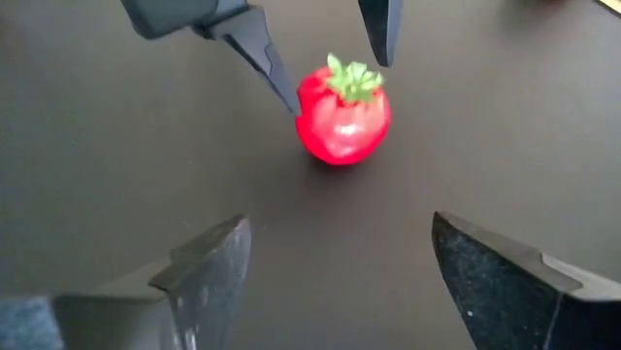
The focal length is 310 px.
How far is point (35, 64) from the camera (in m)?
0.332
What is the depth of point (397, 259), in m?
0.211
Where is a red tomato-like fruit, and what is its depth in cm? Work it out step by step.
Pixel: (343, 120)
Endpoints: (315, 156), (366, 70)
Span in the image = sqrt((366 - 315)^2 + (156 - 70)^2) = 100 px
Physical span ≈ 6.9 cm
Depth = focal length * physical span / span in the image = 310 * 6.9 / 100 = 21.4 cm
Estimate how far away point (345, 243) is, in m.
0.218
